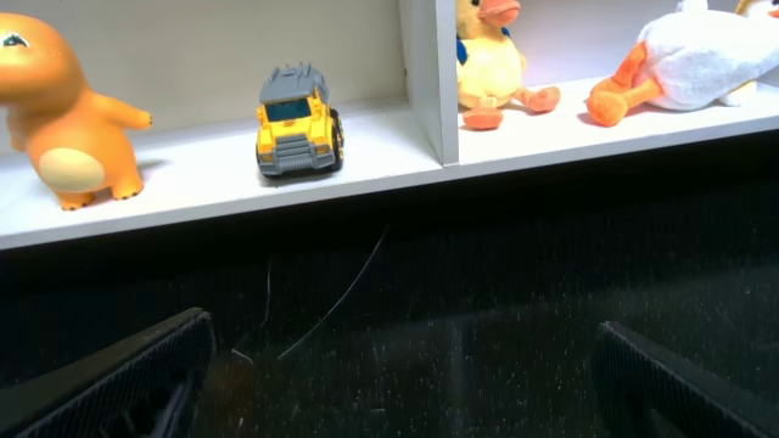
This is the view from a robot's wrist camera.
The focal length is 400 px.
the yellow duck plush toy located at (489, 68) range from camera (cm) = 36.3
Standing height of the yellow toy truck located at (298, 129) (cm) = 6.8
